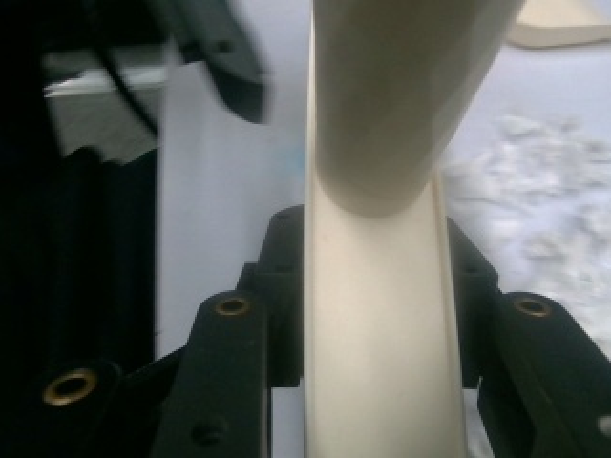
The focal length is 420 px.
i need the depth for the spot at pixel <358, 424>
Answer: 0.068 meters
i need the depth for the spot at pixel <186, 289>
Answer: 0.206 meters
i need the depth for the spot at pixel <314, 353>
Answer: 0.073 meters
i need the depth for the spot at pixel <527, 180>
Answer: 0.245 meters
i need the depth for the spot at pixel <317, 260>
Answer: 0.083 meters
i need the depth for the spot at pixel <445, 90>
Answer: 0.062 meters
